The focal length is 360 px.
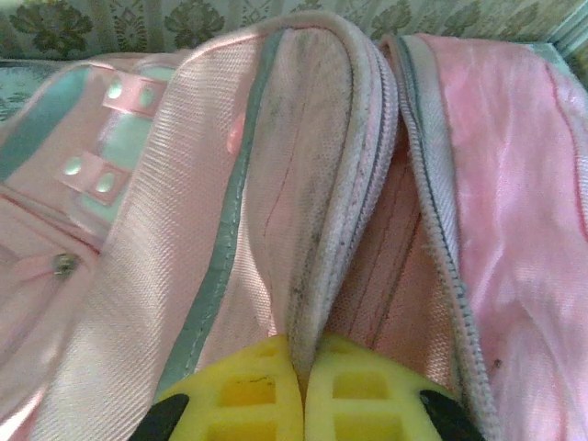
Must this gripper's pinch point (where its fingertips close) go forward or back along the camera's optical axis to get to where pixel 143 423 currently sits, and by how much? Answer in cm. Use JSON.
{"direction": "back", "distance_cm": 3.7}

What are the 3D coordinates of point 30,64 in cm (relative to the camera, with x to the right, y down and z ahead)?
(-27.2, -15.9, 36.1)

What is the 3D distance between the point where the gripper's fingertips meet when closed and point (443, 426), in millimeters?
45

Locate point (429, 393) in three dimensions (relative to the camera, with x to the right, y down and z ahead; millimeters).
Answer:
(23, 30, 62)

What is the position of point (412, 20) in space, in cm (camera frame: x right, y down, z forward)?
(17.3, -29.9, 52.9)

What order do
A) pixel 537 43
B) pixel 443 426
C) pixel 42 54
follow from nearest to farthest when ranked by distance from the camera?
pixel 443 426 < pixel 42 54 < pixel 537 43

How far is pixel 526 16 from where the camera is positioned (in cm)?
61.4

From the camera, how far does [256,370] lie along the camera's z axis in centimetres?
7.2

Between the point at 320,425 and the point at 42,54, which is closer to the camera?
the point at 320,425

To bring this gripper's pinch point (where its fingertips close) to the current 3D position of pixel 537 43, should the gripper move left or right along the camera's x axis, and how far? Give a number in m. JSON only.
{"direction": "right", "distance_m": 0.442}

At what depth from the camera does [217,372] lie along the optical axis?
71 millimetres

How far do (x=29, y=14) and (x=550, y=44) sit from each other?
815 millimetres

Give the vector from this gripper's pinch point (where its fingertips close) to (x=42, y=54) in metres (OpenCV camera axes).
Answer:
(-0.273, -0.212, 0.284)

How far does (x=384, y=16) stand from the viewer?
0.50 meters

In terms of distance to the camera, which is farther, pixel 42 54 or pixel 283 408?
pixel 42 54

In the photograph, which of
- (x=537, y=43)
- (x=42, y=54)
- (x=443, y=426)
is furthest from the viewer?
(x=537, y=43)

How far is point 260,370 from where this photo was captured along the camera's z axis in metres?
0.07

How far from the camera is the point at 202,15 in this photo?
40.4cm

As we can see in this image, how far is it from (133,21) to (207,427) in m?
0.44

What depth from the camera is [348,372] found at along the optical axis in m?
0.07

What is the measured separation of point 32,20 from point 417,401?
462mm

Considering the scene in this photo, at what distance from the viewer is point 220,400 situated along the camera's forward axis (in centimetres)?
6.4

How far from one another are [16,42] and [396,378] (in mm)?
472

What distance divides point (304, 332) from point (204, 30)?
44.1cm

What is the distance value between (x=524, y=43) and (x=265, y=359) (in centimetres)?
77.5

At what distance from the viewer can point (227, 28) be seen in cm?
43.0
